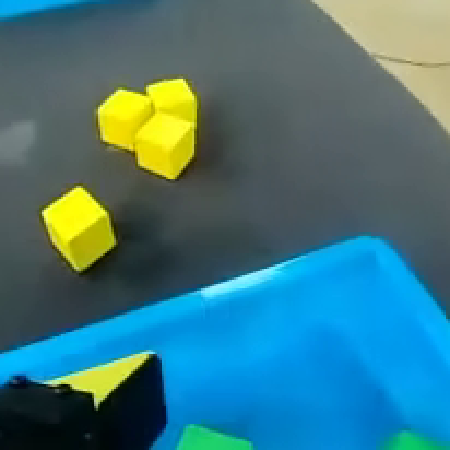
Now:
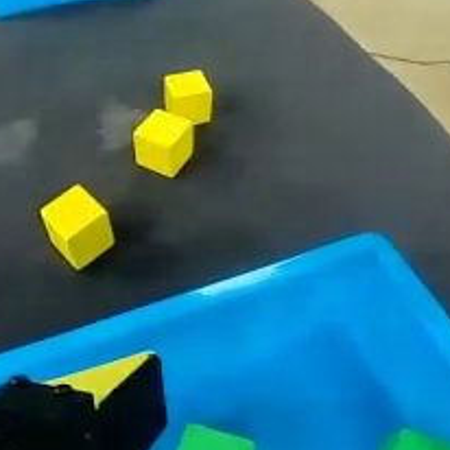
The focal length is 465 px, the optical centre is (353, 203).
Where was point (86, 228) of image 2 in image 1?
[87, 229]
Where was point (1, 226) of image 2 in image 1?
[2, 227]
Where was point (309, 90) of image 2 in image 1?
[311, 92]
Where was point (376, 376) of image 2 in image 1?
[376, 379]
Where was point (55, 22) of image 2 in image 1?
[58, 24]
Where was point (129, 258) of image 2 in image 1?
[130, 260]
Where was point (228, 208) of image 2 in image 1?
[229, 210]
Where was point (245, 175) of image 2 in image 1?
[247, 177]
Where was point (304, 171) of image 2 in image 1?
[306, 173]
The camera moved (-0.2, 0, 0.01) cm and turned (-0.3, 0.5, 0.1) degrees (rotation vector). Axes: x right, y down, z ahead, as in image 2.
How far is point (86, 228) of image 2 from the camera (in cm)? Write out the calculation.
Same point in image 1: (87, 229)
Lens distortion: too large to triangulate
Depth by eye ≈ 22.0 cm
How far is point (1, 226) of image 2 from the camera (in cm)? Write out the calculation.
Same point in image 1: (2, 227)
Lens distortion: too large to triangulate
Depth by eye ≈ 23.5 cm
